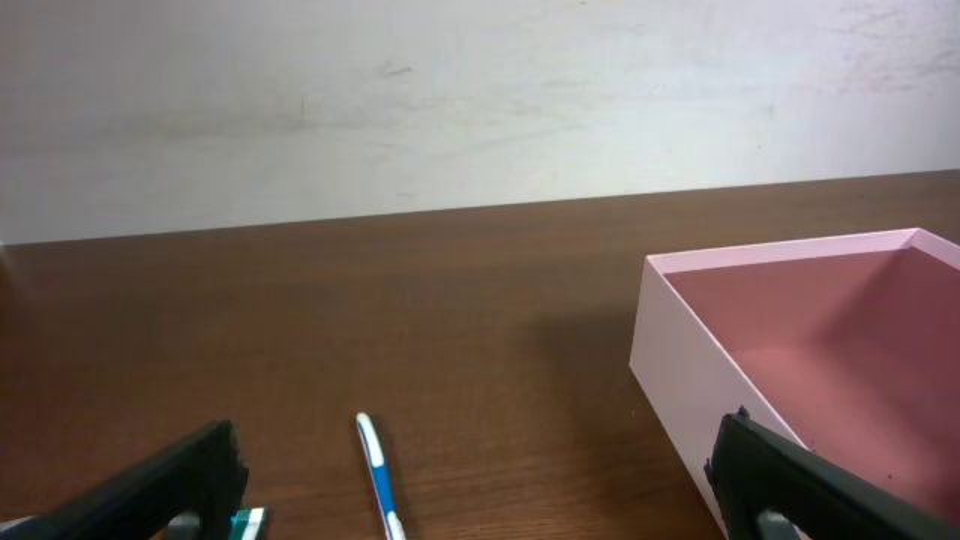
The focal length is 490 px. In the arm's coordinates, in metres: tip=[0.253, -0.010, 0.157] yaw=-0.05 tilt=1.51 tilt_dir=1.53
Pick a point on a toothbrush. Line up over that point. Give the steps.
Toothbrush: pixel (365, 426)
Going straight down, the gripper lands: below the picture
Offset right in the picture ≈ -0.080 m
Offset up in the picture ≈ 0.150 m
Picture right, in the arm's axes = (cos(yaw), sin(yaw)) = (cos(-0.05), sin(-0.05)) = (0.999, -0.050)
Picture up, in the arm's axes = (-sin(yaw), cos(yaw)) = (0.050, 0.999)
Move = offset right · picture right + offset up · picture up = -0.080 · (0.999, -0.050) + 0.150 · (0.050, 0.999) = (-0.072, 0.154) m
Target = tip + move = (0.253, -0.010) + (-0.072, 0.154) = (0.181, 0.144) m
Length of the move = √((-0.072)² + 0.154²) = 0.170 m
Lined up before the move (within 0.02 m)? 0.170 ≥ 0.02, so no
